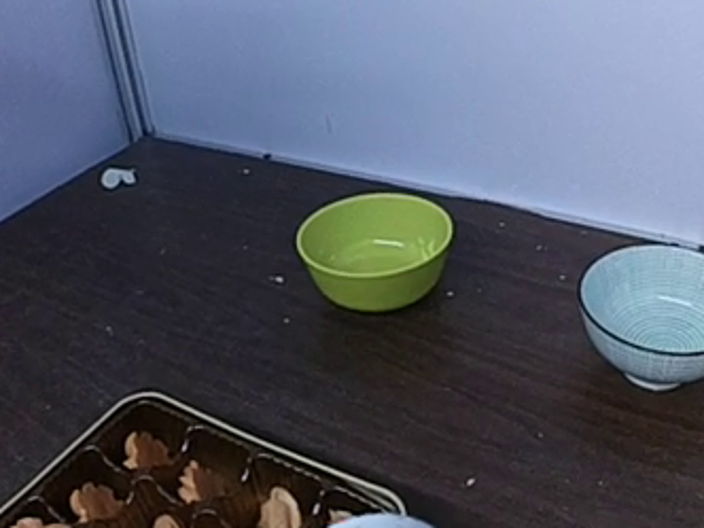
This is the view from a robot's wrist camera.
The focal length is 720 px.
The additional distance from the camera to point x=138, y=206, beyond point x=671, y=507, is 366 mm.
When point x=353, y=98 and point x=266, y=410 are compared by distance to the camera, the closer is point x=266, y=410.
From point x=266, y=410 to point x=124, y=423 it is 100 mm.
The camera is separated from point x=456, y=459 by 401 mm.
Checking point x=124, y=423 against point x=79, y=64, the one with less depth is point x=124, y=423.
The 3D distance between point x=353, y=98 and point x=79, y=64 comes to 369 mm.
